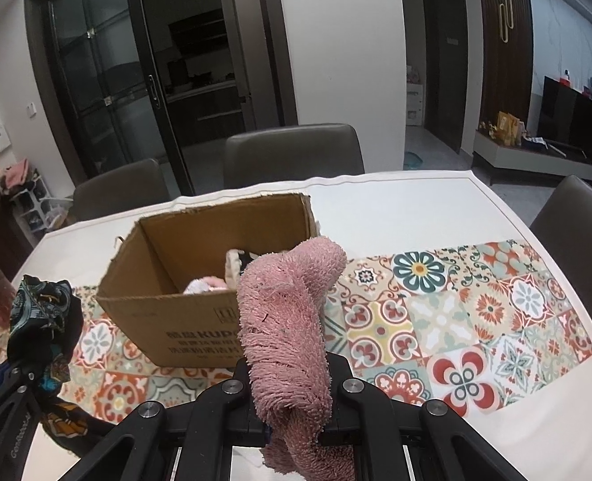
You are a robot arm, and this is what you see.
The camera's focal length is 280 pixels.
Is the surface at column 260, row 142 located more distant from the camera compared to the surface at column 416, row 59? Write 1 for yes and 0 for no. 0
Is the surface at column 218, row 357 located more distant from the camera compared to the surface at column 146, row 124? Write 1 for yes and 0 for no. 0
Is the surface at column 235, row 385 located more distant from the camera compared to the surface at column 322, row 91? Write 1 for yes and 0 for no. 0
Checking: how far is the surface at column 190, row 337 from my camera right now? 10.3in
